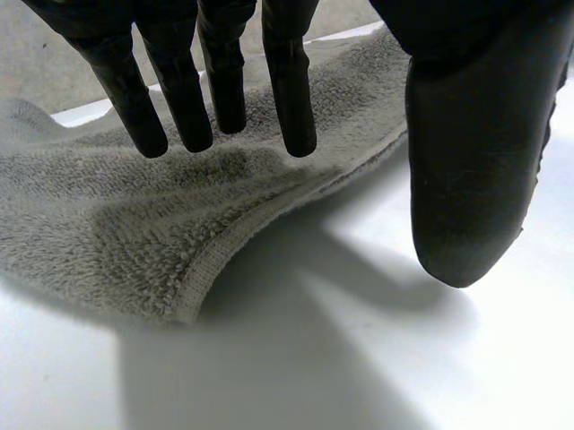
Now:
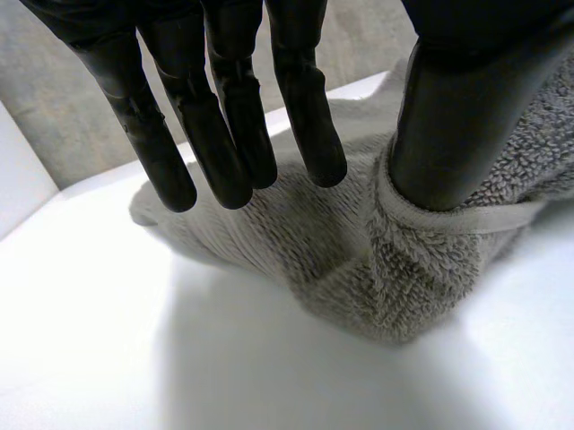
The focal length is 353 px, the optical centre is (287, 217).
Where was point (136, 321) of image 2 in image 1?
out of view
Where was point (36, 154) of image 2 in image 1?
out of view
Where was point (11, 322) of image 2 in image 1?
out of view
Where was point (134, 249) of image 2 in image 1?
out of view
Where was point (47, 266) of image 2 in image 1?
out of view
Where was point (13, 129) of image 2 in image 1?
out of view
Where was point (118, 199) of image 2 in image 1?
out of view
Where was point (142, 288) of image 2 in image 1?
out of view
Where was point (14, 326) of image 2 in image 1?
out of view
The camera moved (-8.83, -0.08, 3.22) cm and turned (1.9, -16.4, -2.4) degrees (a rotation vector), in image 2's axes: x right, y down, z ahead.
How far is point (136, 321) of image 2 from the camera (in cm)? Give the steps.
Same point in image 1: out of view, so can't triangulate
Depth by eye ~ 24.9 cm
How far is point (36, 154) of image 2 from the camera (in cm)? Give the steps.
Same point in image 1: out of view, so can't triangulate
Depth by eye ~ 60.8 cm
